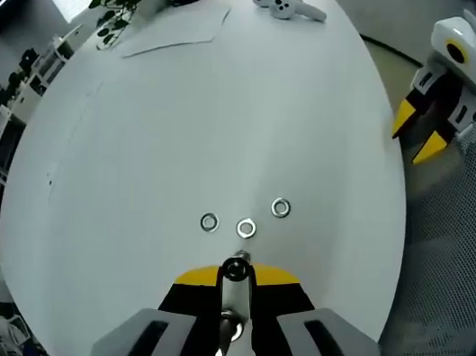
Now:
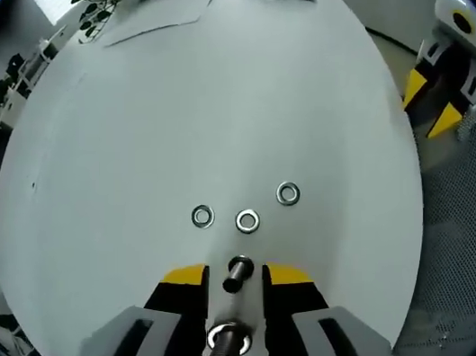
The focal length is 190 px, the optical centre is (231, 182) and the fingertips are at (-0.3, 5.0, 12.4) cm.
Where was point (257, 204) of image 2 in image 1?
[255, 214]
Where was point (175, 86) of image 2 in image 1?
[190, 106]
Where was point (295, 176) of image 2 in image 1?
[290, 192]
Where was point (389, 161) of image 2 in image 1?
[377, 182]
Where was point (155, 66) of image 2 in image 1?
[171, 84]
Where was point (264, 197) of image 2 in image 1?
[261, 208]
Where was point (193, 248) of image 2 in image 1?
[201, 250]
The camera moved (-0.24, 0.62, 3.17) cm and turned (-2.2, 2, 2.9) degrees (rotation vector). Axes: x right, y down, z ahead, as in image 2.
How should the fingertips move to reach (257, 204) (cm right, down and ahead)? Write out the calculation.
In image 1: (255, 214)
Lens distortion: small
Without the rotation = (255, 214) rotated by (2.2, -2, -2.9) degrees = (250, 205)
Disparity in x = 250 - 257 = -7 px, too small to triangulate
Depth: about 15.4 cm
Right of the camera = (x - centre x) * depth / focal length = (257 - 231) * 15.4 / 190 = 2.1 cm
Down from the camera = (y - centre y) * depth / focal length = (204 - 182) * 15.4 / 190 = 1.8 cm
From the fingertips = (right, down, depth) - fingertips = (2.1, 1.8, 15.4) - (-0.3, 5.0, 12.4) = (2.4, -3.2, 3.0) cm
Would the fingertips close on that exact spot? no
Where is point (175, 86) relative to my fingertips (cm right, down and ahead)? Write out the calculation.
In image 1: (190, 106)
Lens distortion: too large to triangulate
Depth: about 20.2 cm
Right of the camera: about -6.8 cm
Down from the camera: about -11.5 cm
From the fingertips = (right, down, depth) - fingertips = (-6.8, -11.5, 20.2) - (-0.3, 5.0, 12.4) = (-6.5, -16.5, 7.8) cm
Would the fingertips close on that exact spot? no
